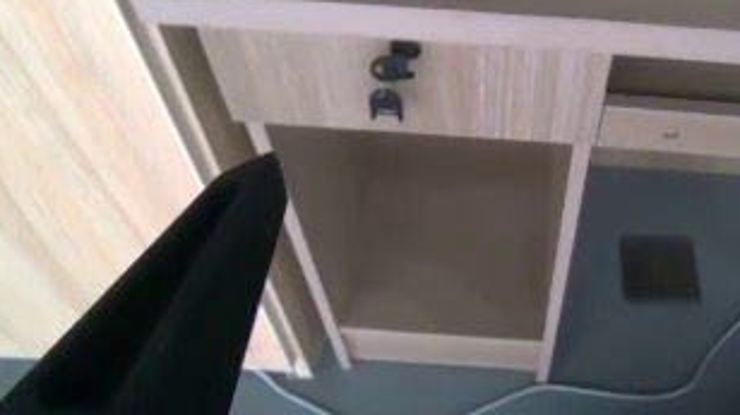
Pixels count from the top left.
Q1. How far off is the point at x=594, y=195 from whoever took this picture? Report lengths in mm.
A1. roughly 1236 mm

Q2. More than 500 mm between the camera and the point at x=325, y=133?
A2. yes

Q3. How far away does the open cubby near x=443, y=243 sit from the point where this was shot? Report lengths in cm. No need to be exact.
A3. roughly 108 cm

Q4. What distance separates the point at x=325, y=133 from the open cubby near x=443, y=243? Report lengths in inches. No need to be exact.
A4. roughly 11 in

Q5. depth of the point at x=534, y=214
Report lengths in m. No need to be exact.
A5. roughly 1.09 m

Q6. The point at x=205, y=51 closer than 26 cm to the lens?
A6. no

